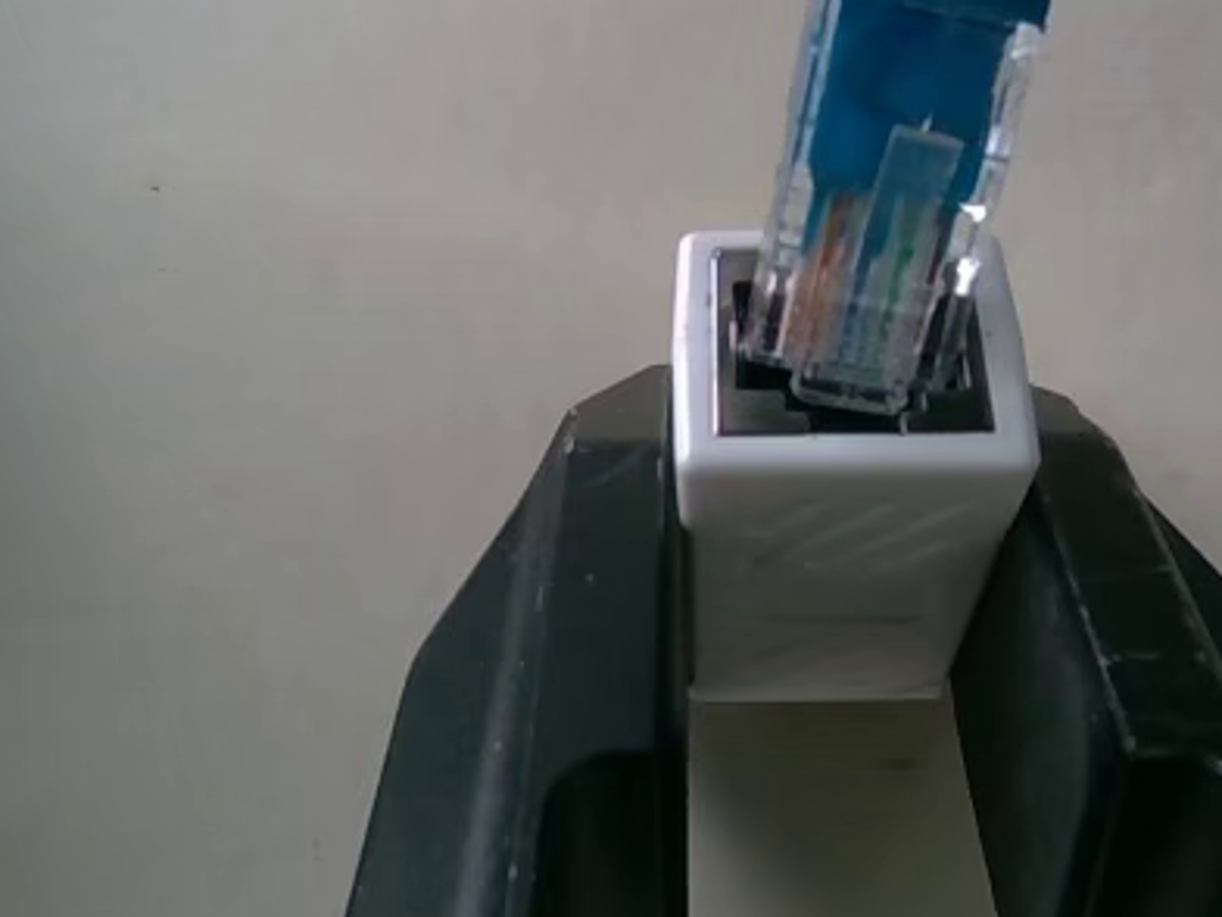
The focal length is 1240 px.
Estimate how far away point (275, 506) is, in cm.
10.5
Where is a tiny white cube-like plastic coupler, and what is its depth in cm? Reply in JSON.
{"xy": [846, 538], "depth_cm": 7.6}
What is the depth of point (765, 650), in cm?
8.5
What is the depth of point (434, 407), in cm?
10.9
